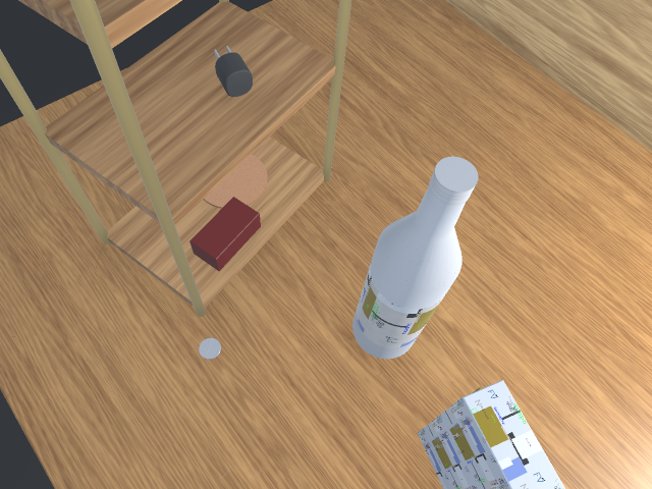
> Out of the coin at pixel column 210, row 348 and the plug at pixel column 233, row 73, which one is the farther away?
the coin
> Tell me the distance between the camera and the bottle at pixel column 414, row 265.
42.2 cm
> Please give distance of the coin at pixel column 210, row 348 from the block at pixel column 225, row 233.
13.5 cm
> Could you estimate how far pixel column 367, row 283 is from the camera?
50.4 cm
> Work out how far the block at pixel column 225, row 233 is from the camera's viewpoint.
61.3 cm
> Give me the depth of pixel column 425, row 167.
74.2 cm
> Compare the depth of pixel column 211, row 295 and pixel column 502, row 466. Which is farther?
pixel column 211, row 295
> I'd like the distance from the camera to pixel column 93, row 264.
63.3 cm
